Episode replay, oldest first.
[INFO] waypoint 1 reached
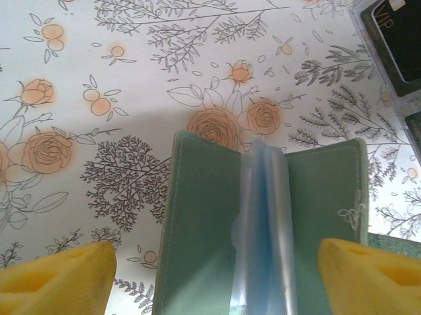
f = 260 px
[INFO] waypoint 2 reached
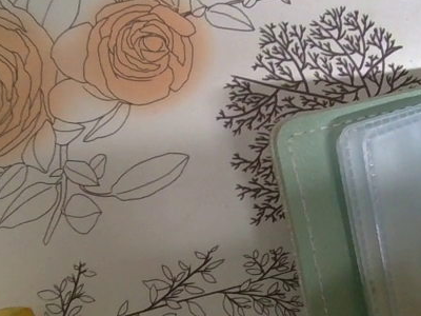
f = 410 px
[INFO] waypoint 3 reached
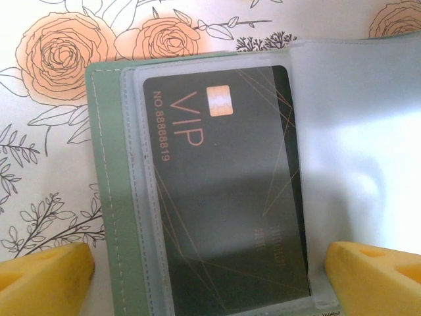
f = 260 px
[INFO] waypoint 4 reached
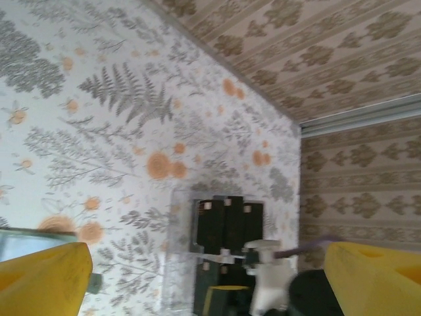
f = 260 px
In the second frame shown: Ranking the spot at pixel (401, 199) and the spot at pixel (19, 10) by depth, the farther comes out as the spot at pixel (19, 10).
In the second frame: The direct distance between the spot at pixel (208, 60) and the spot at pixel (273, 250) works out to 4.8 cm.
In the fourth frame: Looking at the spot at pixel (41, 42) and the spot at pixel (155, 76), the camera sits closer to the spot at pixel (41, 42).
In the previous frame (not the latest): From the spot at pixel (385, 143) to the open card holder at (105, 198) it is 10.4 cm.
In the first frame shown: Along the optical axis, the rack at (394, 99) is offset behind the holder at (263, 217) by 9.7 cm.
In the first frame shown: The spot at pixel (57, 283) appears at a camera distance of 5.9 cm.
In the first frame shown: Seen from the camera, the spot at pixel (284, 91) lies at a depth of 20.2 cm.
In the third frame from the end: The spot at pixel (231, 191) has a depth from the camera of 9.9 cm.
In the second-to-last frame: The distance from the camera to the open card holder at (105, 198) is 9.2 cm.
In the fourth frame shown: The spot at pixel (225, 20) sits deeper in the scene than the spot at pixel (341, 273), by 41.6 cm.
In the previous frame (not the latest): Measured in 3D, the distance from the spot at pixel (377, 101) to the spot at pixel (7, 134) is 14.2 cm.
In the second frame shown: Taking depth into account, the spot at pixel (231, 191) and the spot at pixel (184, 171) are 1.2 cm apart.
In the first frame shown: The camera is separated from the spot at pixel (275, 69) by 20.4 cm.
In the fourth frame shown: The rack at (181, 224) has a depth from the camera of 43.9 cm.
